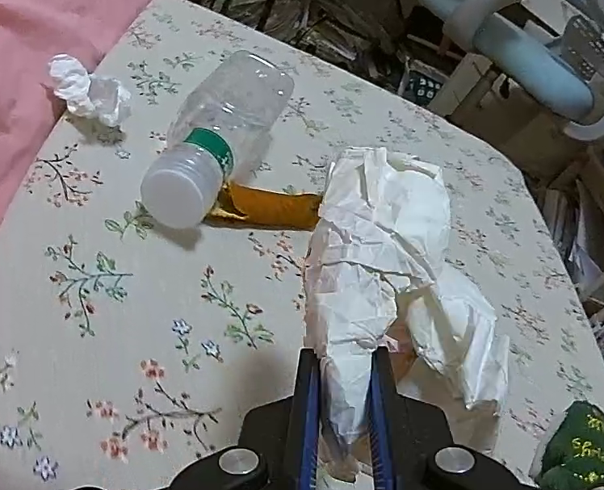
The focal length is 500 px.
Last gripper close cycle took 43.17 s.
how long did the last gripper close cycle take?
43.17 s
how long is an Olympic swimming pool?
50 metres
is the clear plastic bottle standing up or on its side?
It's lying on its side.
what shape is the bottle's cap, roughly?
round, a short cylinder
I need to know which is nearer the camera, the spot @ (86, 90) or pixel (528, 343).
The closer one is the spot @ (86, 90).
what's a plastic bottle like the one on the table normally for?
It's normally used to hold drinks such as water.
